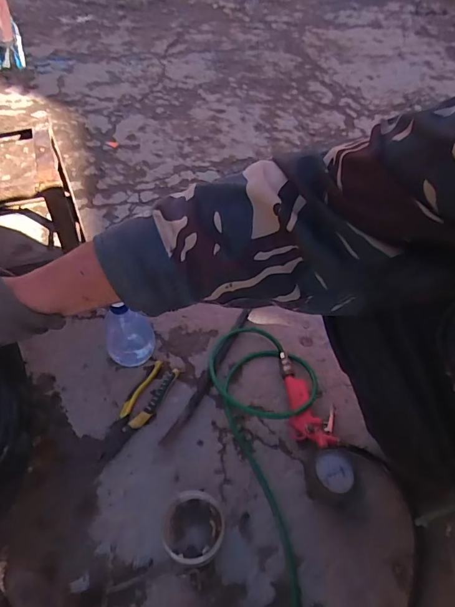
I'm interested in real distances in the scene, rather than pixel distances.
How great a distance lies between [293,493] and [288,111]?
1.188 m

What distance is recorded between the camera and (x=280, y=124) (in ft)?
4.353

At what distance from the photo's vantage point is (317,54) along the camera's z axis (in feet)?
5.295

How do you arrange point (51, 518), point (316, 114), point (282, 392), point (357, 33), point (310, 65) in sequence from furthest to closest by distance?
point (357, 33) > point (310, 65) > point (316, 114) > point (282, 392) > point (51, 518)

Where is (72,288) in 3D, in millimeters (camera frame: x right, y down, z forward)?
(-126, -12, 338)

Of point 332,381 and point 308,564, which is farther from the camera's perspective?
point 332,381

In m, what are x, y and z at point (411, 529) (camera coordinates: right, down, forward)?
(0.251, 0.309, 0.567)

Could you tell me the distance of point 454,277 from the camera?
0.311 metres

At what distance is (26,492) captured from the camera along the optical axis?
60.2 centimetres

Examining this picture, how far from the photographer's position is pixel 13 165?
113.3cm

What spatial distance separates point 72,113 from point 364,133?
0.925 meters

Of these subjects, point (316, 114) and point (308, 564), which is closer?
point (308, 564)

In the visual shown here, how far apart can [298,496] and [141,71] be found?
1.525 metres

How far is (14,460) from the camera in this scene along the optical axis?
0.475 metres

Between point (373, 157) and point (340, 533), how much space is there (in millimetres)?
504

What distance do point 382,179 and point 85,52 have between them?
1.730m

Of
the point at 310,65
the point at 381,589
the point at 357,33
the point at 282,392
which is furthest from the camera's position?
the point at 357,33

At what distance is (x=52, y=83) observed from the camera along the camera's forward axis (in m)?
1.457

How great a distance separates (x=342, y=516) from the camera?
1.899ft

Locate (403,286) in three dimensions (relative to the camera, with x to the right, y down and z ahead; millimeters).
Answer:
(138, -13, 326)

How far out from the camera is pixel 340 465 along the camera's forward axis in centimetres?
60.6

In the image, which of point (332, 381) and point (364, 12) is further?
point (364, 12)

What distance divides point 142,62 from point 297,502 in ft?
5.342
